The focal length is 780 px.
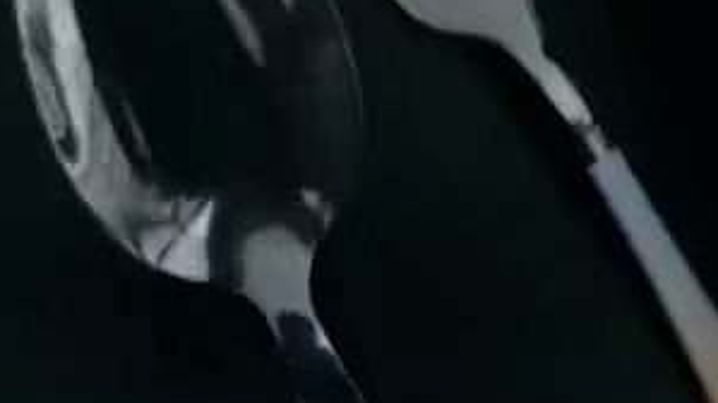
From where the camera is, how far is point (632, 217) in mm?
131

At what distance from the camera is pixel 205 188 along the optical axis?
11.7 cm

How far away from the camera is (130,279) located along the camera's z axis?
11.7 cm

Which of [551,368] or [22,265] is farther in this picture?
[551,368]

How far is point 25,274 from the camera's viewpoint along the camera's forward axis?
11.2 cm

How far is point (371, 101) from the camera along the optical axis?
0.121 metres

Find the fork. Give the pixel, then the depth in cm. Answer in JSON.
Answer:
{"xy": [663, 267], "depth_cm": 13.3}

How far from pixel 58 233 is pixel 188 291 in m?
0.022

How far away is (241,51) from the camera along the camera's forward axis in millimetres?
116

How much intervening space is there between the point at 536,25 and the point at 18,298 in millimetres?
89

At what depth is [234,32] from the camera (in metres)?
0.116

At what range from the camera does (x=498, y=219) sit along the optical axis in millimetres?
128

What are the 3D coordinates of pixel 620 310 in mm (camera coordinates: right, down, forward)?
(42, 18, 134)

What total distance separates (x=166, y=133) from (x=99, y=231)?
0.72 inches

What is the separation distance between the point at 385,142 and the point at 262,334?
3.5cm

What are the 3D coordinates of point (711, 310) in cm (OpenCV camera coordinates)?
(5.7, 1.8, 13.6)

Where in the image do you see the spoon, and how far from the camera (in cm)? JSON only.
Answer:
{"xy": [207, 121], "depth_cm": 11.6}
